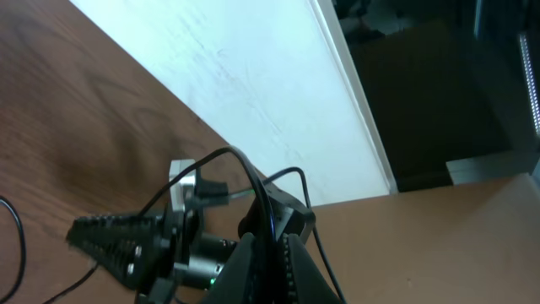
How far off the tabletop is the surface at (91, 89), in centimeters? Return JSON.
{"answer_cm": 0.0}

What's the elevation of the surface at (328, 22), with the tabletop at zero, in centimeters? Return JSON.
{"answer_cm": 36.3}

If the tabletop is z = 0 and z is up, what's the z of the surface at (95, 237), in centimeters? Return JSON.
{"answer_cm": 16.2}

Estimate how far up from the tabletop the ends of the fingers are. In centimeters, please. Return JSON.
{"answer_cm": 37.7}

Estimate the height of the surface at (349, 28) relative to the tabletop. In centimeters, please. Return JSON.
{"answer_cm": 38.8}

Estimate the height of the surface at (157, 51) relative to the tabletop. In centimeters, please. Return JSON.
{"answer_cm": 5.3}

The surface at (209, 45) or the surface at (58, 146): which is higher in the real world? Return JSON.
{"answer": "surface at (209, 45)"}

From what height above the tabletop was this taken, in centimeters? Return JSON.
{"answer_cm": 42.5}

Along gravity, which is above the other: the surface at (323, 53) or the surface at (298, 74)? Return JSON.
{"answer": "surface at (323, 53)"}

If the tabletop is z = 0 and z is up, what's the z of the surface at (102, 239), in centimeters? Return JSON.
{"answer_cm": 16.7}

